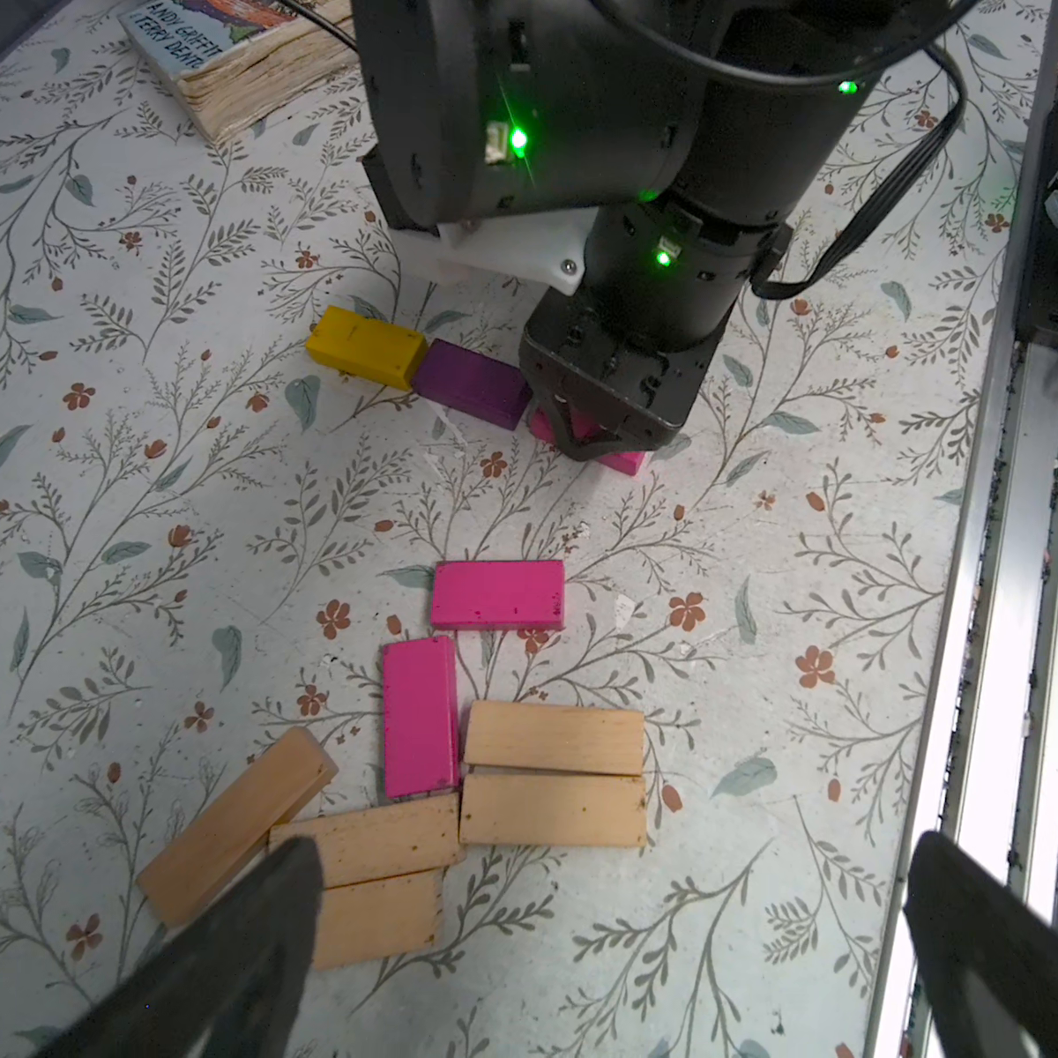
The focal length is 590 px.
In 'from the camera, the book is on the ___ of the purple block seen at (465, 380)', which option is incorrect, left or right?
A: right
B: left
A
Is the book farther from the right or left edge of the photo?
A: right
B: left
A
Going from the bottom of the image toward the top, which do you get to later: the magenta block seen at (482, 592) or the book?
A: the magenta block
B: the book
B
